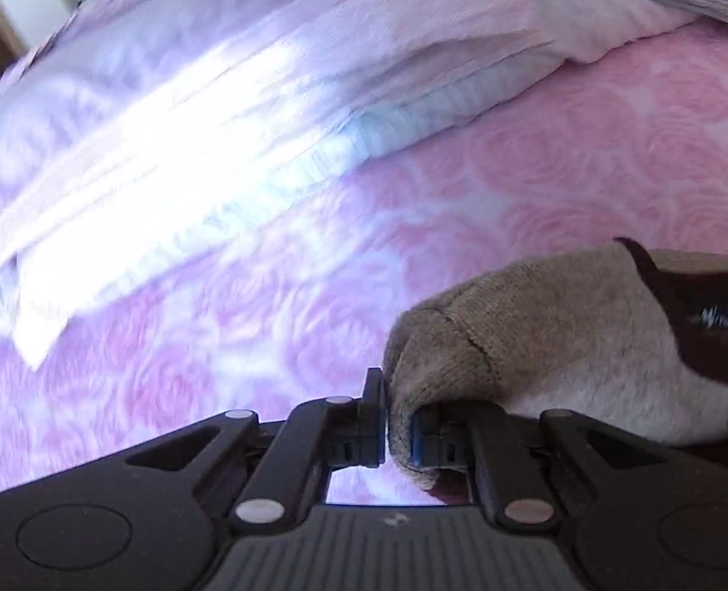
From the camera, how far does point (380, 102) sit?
1.504 feet

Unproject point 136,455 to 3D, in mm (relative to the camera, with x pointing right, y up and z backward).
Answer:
(-44, -31, -78)

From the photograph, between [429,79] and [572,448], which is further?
[429,79]

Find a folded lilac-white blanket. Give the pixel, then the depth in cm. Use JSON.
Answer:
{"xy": [223, 93], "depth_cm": 40.5}

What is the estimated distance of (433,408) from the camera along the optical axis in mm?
107

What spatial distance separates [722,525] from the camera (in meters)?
0.05

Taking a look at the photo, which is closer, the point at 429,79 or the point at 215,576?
the point at 215,576

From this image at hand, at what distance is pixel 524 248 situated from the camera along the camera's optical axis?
1.260ft

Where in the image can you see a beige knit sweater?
[563, 344]

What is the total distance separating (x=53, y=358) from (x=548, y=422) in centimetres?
61.2

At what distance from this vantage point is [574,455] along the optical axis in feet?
0.24

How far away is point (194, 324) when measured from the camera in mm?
452

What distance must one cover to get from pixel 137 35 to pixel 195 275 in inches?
10.54

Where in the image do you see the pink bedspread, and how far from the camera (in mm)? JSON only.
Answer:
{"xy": [625, 148], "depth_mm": 409}

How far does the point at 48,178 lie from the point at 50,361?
245 mm

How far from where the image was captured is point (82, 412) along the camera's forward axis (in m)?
0.44

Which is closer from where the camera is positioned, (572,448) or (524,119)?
(572,448)

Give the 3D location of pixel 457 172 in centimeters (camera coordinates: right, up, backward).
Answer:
(9.6, 12.8, -45.8)

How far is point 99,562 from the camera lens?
0.05 m

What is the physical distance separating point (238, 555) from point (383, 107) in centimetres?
47.4
